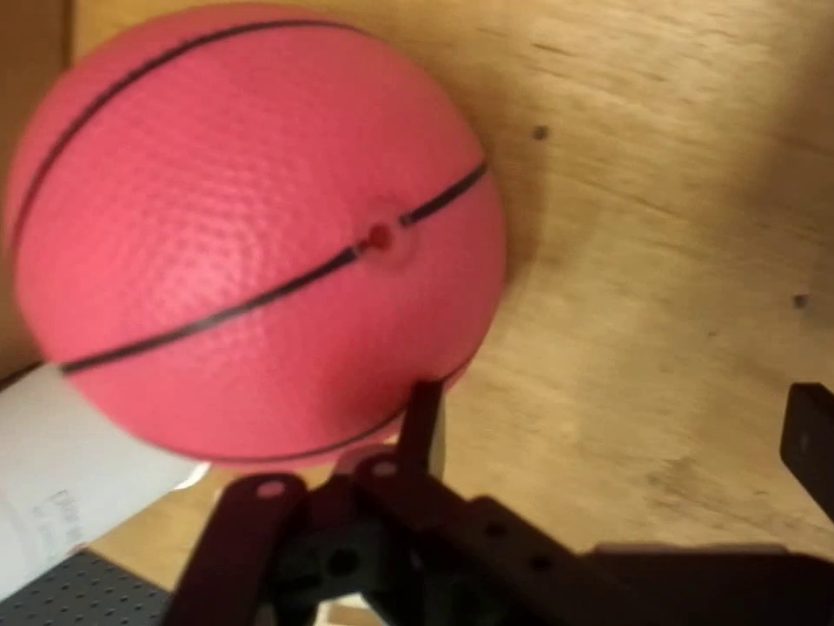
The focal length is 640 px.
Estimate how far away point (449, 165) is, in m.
0.152
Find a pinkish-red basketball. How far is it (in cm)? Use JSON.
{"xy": [255, 223], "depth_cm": 12.6}
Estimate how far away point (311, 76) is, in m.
0.133
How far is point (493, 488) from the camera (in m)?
0.261
